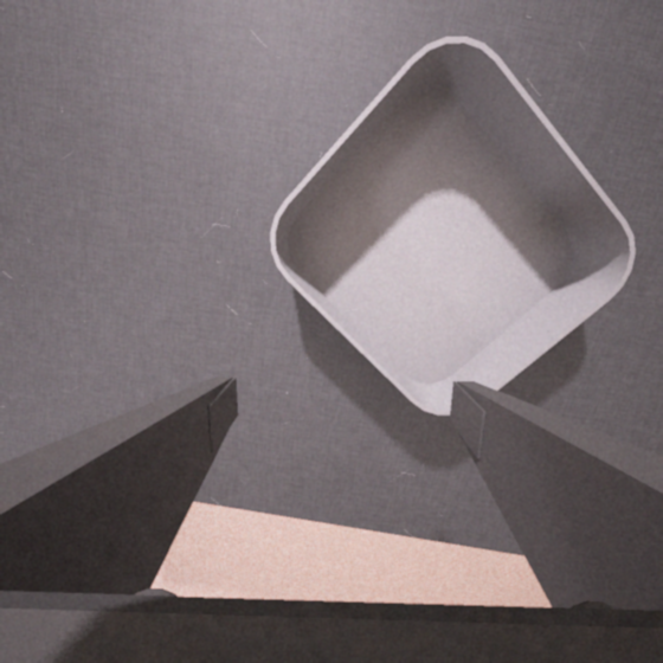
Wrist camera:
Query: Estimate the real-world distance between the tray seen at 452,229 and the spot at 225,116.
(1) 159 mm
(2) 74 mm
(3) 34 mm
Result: (1)
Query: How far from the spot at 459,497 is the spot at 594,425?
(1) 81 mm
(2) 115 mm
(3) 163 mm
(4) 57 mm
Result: (2)
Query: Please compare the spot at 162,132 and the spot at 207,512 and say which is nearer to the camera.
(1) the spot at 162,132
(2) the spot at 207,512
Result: (1)
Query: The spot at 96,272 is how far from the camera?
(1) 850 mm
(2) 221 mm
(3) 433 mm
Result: (2)
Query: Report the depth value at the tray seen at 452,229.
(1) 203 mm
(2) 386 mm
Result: (1)
